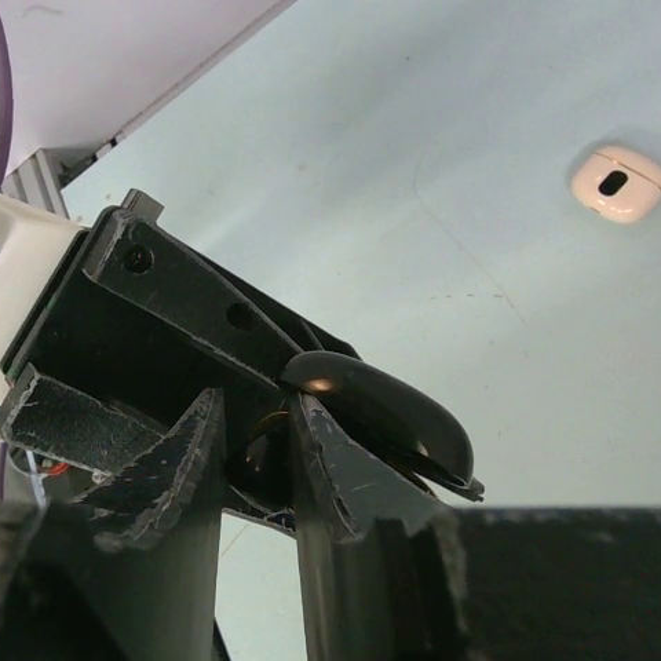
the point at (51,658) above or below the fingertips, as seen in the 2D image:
below
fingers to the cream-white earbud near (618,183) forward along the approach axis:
9.5 in
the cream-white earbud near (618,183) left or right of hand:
right
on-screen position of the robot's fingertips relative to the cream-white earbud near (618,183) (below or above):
below
